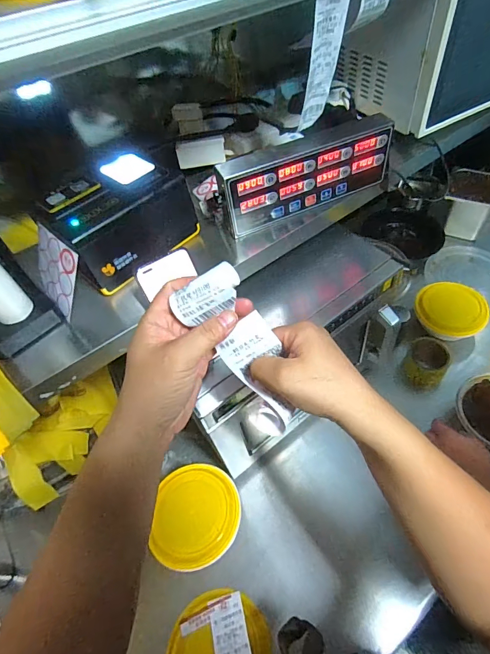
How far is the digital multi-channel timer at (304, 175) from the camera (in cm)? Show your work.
Edge pixels: (222, 198), (391, 142)
Real size: about 28.5 cm
Size in pixels = sqrt((391 - 222)^2 + (198 - 142)^2) = 178 px
Focal length: about 370 px
Distance = focal length * real size / size in pixels = 370 * 28.5 / 178 = 59.2 cm
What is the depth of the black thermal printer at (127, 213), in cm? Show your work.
Edge pixels: (54, 236), (173, 150)
Real size: about 21.8 cm
Size in pixels = sqrt((173 - 54)^2 + (236 - 150)^2) = 147 px
Distance = focal length * real size / size in pixels = 370 * 21.8 / 147 = 54.9 cm
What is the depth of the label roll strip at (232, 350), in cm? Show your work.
Edge pixels: (173, 293), (290, 421)
Real size: about 15.7 cm
Size in pixels = sqrt((290 - 173)^2 + (421 - 293)^2) = 173 px
Distance = focal length * real size / size in pixels = 370 * 15.7 / 173 = 33.6 cm
